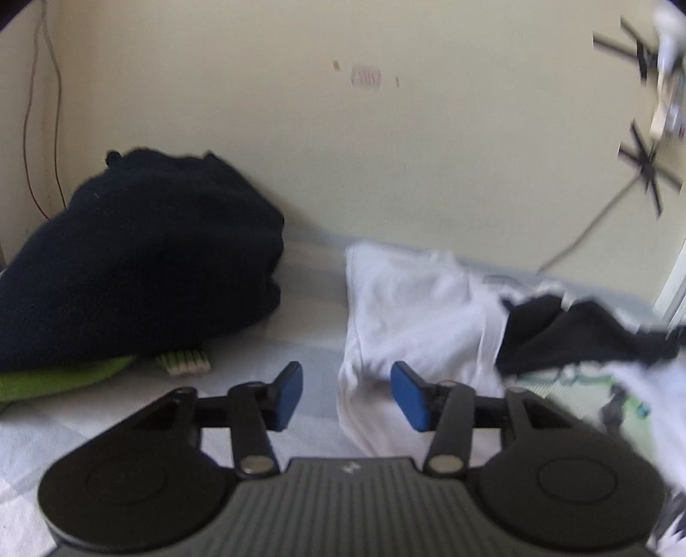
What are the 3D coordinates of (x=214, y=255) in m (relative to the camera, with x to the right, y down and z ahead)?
(-0.086, -0.023, 0.187)

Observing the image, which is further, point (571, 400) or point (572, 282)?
point (572, 282)

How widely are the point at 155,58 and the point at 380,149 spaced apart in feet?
1.202

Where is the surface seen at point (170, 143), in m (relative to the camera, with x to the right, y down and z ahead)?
(-0.264, -0.218, 0.374)

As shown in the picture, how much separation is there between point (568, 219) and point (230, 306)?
478mm

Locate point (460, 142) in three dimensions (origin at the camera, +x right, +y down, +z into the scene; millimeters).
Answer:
(142, -195, 363)

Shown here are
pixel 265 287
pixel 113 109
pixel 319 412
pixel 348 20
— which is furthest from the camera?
pixel 113 109

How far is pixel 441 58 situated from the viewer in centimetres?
30.6

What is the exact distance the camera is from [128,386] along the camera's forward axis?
0.167m

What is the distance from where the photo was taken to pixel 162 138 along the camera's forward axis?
0.369 meters

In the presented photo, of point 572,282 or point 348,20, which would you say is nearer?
point 348,20

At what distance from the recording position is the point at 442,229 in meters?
0.429

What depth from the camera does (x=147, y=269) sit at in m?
0.162

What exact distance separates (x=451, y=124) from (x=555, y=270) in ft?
0.951

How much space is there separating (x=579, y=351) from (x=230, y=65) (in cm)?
52.5

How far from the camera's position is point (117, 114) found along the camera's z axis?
34.0 centimetres

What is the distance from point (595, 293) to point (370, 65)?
1.617 feet

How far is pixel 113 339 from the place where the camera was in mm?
141

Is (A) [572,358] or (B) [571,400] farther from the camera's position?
(A) [572,358]

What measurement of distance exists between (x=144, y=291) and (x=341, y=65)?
342mm

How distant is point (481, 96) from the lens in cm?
32.7

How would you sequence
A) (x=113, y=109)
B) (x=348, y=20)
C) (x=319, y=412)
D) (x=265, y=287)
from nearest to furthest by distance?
(x=319, y=412) → (x=265, y=287) → (x=348, y=20) → (x=113, y=109)

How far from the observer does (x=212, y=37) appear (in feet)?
0.965
